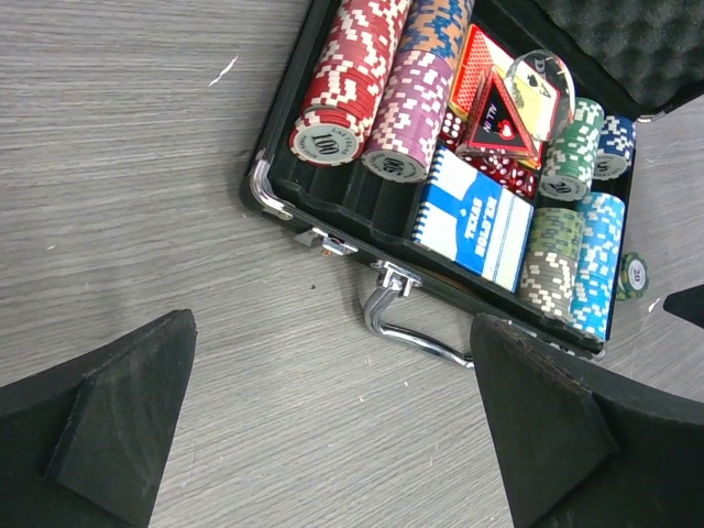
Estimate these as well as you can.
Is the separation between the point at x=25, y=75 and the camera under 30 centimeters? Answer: yep
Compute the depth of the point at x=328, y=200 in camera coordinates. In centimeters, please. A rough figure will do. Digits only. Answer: 27
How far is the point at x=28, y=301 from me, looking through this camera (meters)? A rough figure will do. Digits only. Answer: 0.20
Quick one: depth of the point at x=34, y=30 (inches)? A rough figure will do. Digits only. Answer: 8
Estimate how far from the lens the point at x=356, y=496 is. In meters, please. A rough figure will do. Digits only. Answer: 0.28
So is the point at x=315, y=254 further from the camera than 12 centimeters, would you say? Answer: yep
